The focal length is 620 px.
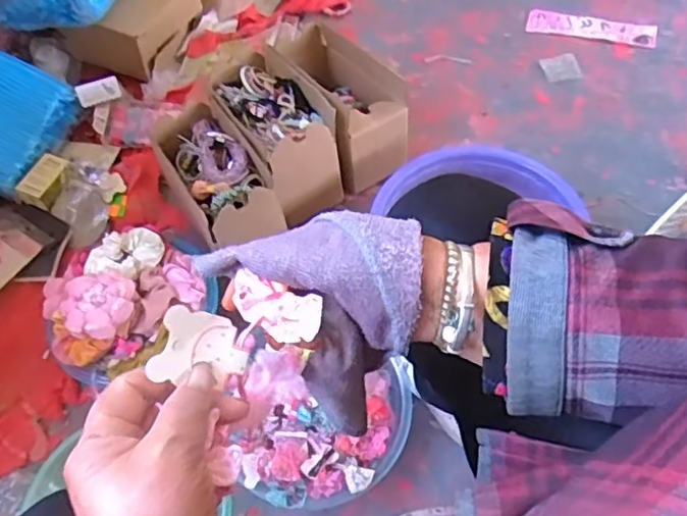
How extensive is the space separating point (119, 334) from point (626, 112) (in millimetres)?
900

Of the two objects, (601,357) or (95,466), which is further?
(601,357)

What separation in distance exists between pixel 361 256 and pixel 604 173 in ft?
2.649

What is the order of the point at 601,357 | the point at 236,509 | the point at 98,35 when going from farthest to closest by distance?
the point at 98,35, the point at 236,509, the point at 601,357

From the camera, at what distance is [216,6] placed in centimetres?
123.9

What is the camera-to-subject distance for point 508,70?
1.156 m

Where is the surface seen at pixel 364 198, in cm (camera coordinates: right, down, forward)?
(3.4, -9.8, 101.9)

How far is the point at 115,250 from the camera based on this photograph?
2.730 ft

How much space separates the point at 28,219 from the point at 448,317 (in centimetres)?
87.0

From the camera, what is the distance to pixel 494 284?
1.082ft

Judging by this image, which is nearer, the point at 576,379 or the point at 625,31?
the point at 576,379

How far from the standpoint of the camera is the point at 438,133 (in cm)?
107.7

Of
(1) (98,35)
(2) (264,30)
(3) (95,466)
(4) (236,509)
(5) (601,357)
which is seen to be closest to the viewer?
(3) (95,466)

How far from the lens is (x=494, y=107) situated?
1.102 m

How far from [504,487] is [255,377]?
0.149 meters

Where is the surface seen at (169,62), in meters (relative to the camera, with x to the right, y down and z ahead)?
(-0.336, -0.378, 1.202)

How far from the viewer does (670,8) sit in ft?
4.010

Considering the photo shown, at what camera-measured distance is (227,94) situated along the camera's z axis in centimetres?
92.5

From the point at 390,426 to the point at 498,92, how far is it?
67.4 centimetres

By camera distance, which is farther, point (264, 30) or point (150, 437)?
point (264, 30)

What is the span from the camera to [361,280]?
33.6 cm

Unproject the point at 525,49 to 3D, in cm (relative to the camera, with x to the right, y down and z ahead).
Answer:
(35.1, -40.2, 119.8)

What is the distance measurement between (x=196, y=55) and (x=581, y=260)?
1038 millimetres
